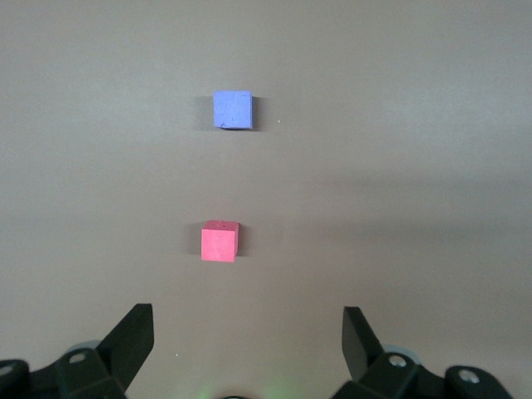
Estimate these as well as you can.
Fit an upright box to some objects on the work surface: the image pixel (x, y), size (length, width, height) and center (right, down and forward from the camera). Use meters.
- pink cube: [219, 238]; [0.068, 0.064, 0.059]; [-0.082, 0.074, 0.605] m

